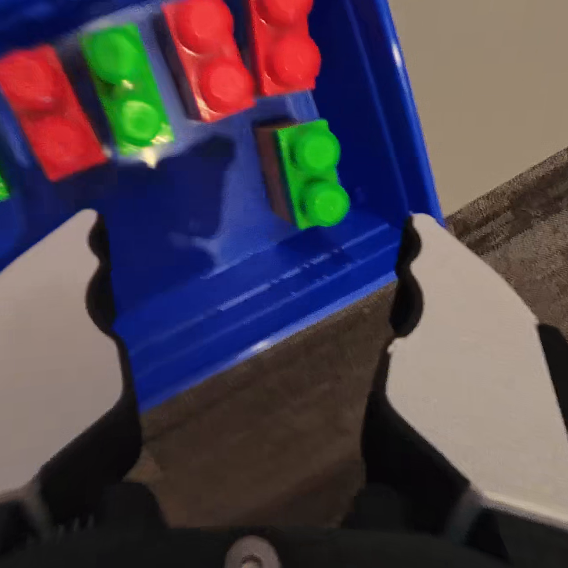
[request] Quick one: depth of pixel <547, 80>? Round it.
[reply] It's 39 cm away.
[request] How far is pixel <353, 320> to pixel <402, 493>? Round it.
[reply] About 126 cm apart.
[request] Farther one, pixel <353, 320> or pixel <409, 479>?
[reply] Pixel <353, 320> is deeper.
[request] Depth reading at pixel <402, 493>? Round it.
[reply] Close to 8 cm.
